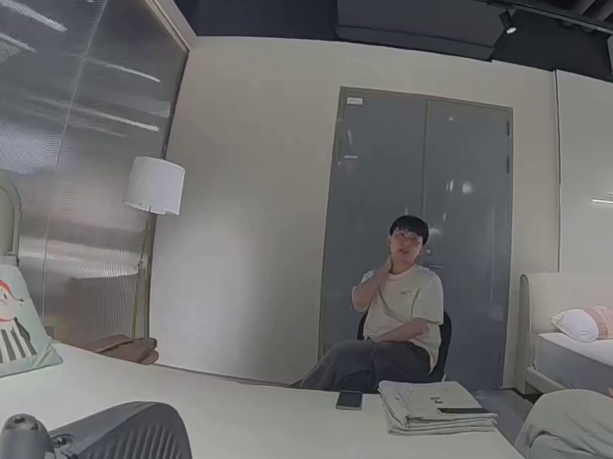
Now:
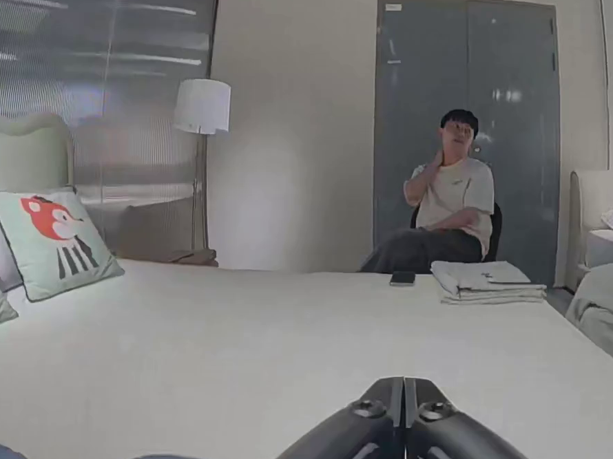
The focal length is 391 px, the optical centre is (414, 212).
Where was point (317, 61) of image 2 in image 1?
[274, 149]
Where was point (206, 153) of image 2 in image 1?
[155, 231]
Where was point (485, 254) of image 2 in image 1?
[434, 367]
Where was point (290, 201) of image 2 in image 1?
[235, 290]
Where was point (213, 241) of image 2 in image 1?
[154, 328]
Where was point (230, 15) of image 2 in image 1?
[193, 89]
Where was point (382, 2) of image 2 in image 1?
[344, 94]
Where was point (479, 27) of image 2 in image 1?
[437, 127]
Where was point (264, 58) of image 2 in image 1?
[222, 139]
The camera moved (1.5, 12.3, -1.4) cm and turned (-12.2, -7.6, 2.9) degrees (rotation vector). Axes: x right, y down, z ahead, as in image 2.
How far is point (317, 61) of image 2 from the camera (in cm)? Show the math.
Match in image 1: (274, 149)
Lens distortion: too large to triangulate
Estimated depth ≈ 284.2 cm
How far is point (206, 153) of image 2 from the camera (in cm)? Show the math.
Match in image 1: (155, 231)
Lens distortion: too large to triangulate
Estimated depth ≈ 288.3 cm
